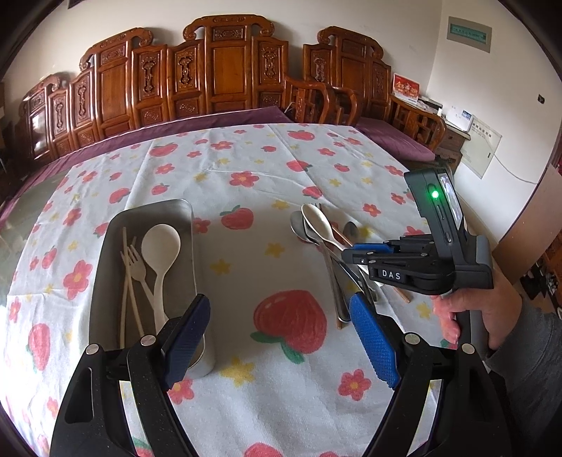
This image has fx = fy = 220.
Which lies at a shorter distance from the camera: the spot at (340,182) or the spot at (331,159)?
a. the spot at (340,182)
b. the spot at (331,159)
a
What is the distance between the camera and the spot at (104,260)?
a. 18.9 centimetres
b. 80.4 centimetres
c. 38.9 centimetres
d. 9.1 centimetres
a
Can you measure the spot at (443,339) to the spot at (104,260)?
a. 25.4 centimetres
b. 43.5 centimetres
b
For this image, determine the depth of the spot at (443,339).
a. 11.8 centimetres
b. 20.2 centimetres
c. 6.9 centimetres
b
